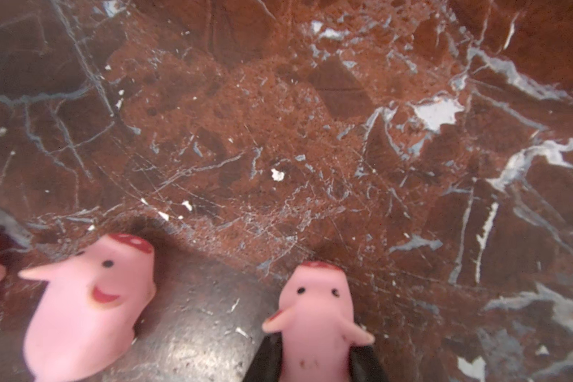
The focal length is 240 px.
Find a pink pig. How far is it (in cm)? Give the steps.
Location: (100, 290)
Endpoints: (64, 260), (109, 364)
Apparent size = sqrt((109 - 64)^2 + (364 - 260)^2) = 113 px
Actual size: about 3.9 cm
Depth = focal length * actual size / apparent size = 240 * 3.9 / 113 = 8.3 cm
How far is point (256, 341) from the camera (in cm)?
10.0
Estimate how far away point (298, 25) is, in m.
0.123
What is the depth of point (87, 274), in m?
0.081
